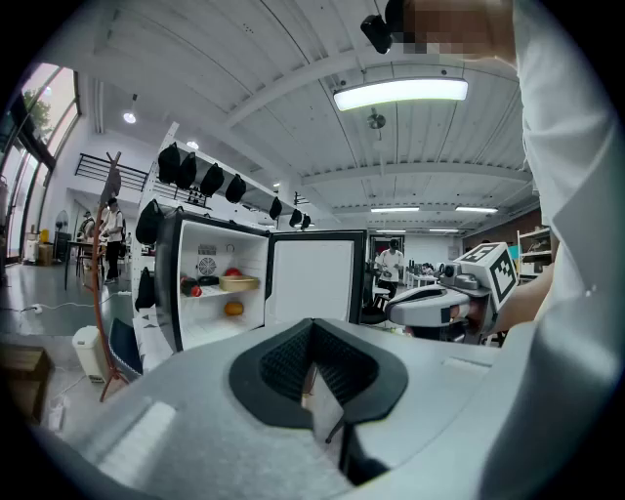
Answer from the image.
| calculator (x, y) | Not in the image. |
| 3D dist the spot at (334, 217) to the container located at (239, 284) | 3893 mm. |
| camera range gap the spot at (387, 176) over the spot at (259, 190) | 865 mm. |
